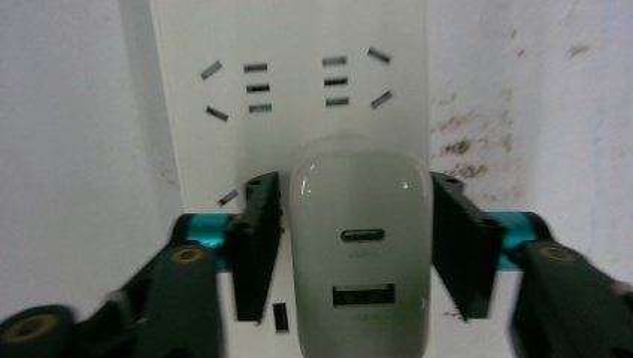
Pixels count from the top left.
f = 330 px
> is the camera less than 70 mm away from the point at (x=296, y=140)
No.
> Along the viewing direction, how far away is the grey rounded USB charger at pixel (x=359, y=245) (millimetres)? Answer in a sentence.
It's 74 mm away.
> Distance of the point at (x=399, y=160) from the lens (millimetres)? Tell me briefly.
About 71 mm.
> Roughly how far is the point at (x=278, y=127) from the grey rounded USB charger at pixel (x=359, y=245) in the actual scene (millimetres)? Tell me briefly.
~51 mm
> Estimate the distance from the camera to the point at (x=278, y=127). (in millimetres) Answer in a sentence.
It's 107 mm away.
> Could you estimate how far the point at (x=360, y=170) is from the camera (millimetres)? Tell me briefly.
Depth: 71 mm.
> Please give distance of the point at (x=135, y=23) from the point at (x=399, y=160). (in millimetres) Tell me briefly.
Roughly 120 mm in a straight line.
